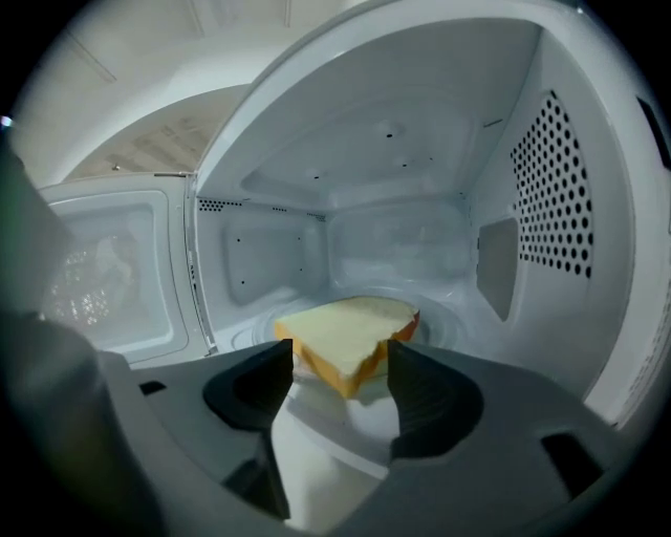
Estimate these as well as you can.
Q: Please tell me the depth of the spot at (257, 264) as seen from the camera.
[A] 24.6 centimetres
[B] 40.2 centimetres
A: A
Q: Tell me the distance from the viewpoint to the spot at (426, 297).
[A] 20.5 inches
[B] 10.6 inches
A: B
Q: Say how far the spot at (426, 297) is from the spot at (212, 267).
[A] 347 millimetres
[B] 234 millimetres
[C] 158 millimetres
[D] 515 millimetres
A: A
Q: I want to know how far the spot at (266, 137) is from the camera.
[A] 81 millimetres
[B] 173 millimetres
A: A
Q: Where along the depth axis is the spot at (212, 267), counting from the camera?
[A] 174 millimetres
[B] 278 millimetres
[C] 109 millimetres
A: A
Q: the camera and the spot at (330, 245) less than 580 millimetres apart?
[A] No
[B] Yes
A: B
